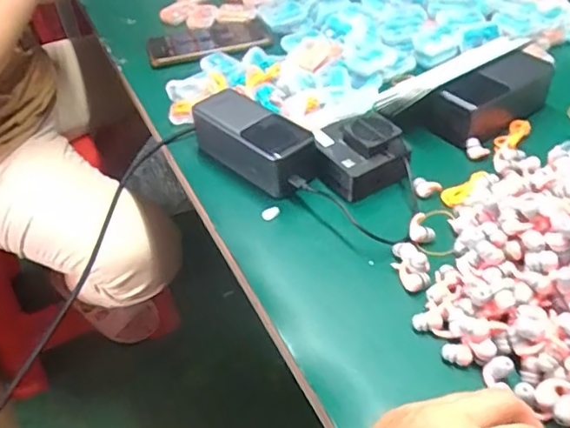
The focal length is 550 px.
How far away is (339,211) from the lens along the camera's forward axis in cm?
47.8

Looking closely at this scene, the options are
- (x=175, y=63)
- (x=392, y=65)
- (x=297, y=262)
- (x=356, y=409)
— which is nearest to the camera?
(x=356, y=409)

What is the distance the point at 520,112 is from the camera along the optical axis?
0.571m

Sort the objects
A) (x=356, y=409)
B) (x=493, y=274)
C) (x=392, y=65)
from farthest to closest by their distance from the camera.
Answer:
(x=392, y=65) > (x=493, y=274) > (x=356, y=409)

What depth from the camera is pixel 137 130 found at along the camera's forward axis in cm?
108.3

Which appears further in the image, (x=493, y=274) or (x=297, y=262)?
(x=297, y=262)

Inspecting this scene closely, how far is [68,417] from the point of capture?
3.904 ft

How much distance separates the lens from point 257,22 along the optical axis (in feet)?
2.442

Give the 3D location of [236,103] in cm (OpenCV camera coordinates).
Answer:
(-4.8, -10.9, 53.9)

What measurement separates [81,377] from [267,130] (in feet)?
3.211

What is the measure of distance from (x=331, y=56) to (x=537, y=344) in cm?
41.5

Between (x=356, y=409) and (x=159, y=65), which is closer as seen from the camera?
(x=356, y=409)

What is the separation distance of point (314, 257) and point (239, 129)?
14.1 centimetres

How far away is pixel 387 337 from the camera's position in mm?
398

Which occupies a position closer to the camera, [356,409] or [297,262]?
[356,409]

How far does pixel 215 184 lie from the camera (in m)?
0.541

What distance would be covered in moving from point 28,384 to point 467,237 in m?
1.090

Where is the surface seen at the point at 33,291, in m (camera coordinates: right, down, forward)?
(-0.548, 0.169, 1.174)

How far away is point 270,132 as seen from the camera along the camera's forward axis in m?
0.507

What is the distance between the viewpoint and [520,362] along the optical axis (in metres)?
0.367

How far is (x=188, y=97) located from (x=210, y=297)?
2.675 feet

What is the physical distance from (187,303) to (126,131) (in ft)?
1.605

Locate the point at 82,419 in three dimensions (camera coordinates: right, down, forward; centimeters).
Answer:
(-45.0, 45.7, 120.3)
